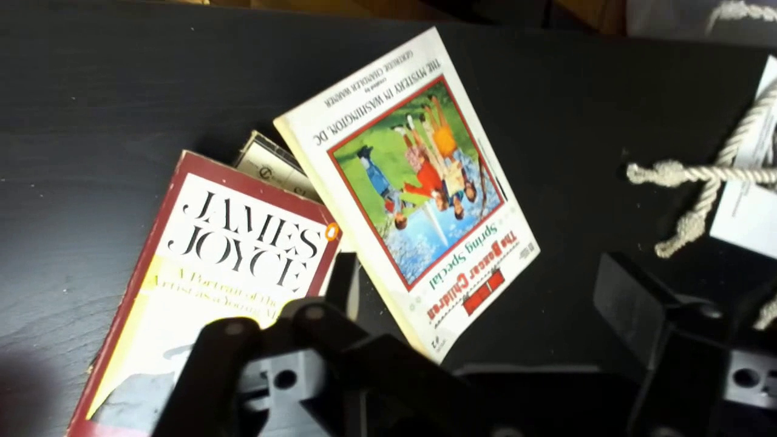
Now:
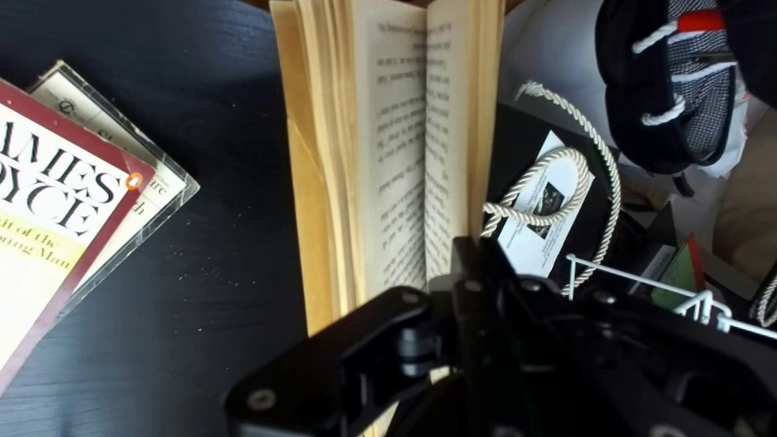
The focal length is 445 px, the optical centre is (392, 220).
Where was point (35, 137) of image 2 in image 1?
[248, 208]
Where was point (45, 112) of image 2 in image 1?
[252, 183]
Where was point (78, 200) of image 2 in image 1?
[289, 259]
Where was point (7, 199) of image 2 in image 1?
[235, 269]
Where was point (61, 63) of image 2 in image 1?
[255, 133]
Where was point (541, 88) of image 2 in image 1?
[742, 7]
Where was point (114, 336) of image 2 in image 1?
hidden
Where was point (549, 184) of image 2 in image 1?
[775, 126]
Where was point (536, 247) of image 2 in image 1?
[769, 209]
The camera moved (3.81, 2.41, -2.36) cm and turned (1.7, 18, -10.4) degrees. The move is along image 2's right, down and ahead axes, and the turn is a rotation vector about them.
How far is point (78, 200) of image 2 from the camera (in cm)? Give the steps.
Same point in image 1: (289, 259)
Lens distortion: small
Without the rotation = (289, 259) rotated by (-1.7, -18, 10.4) degrees = (117, 243)
Parallax in y = 243 - 200 = 43 px
Pixels from centre = 243 - 220 = 23 px
Depth = (focal length · move down - pixels from centre · move ahead) / parallax = (445 · 2.41 - 23 · (-2.36)) / 43 = (1072.45 - (-54.28)) / 43 = 1126.73 / 43 = 26.2 cm
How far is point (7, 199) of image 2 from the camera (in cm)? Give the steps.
Same point in image 1: (235, 269)
Lens distortion: small
Without the rotation = (235, 269) rotated by (-1.7, -18, 10.4) degrees = (42, 244)
Parallax in y = 244 - 199 = 45 px
Pixels from centre = 244 - 220 = 24 px
Depth = (focal length · move down - pixels from centre · move ahead) / parallax = (445 · 2.41 - 24 · (-2.36)) / 45 = (1072.45 - (-56.64)) / 45 = 1129.09 / 45 = 25.1 cm
